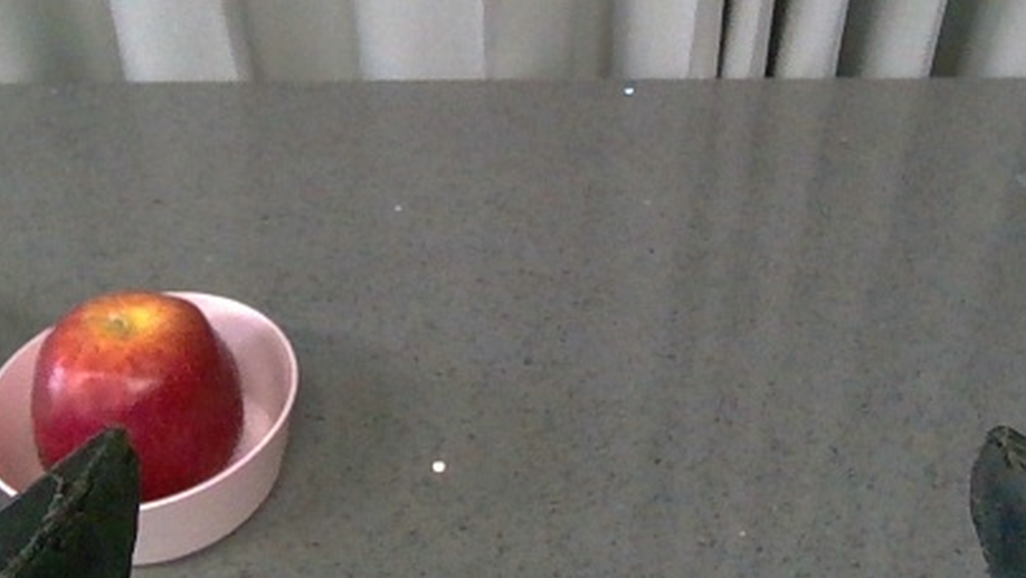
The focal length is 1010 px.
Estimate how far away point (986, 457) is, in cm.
9.9
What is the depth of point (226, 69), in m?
0.744
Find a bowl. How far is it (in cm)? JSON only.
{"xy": [181, 523], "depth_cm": 36.3}
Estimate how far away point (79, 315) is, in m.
0.381
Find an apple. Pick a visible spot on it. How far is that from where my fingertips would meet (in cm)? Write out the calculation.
Where the fingertips would meet: pixel (551, 456), depth ≈ 10.0 cm
Apple: pixel (135, 363), depth ≈ 35.9 cm
Ahead = object depth − fingertip depth = 35.9 − 10.0 = 25.9 cm
Right of the fingertips ≈ -12.8 cm
Down from the fingertips ≈ 2.5 cm
Total distance = √(ahead² + right² + down²) = √(25.9² + (-12.8)² + 2.5²) = 29.0 cm
